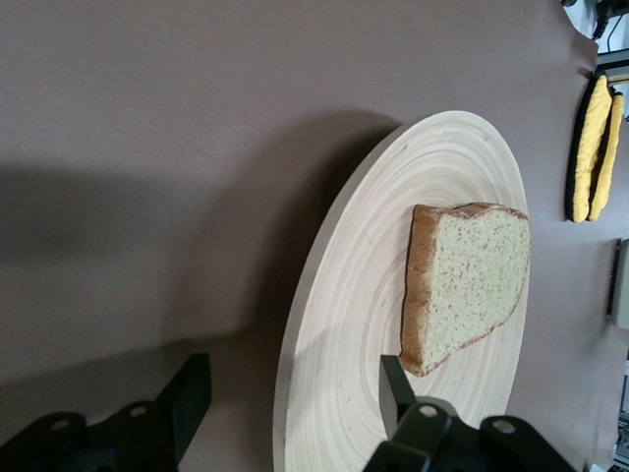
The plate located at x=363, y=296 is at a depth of 22.4 cm.
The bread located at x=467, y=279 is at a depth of 27.9 cm.
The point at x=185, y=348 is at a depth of 16.4 cm.
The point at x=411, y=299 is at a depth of 25.9 cm.
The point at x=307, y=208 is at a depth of 20.7 cm.
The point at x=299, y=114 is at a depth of 19.6 cm.
